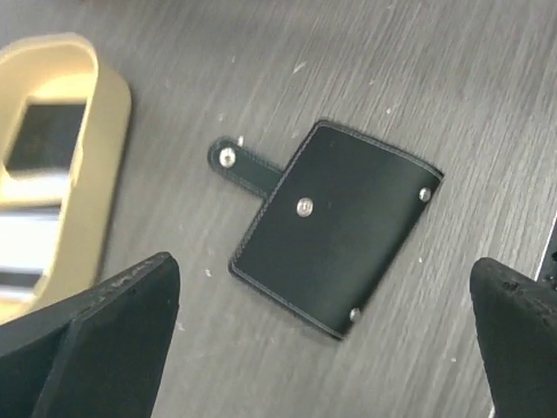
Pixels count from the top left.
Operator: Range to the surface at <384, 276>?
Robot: Approx. 261 millimeters
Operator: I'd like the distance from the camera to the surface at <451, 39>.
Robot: Approx. 293 millimeters
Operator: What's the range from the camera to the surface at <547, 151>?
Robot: Approx. 251 millimeters
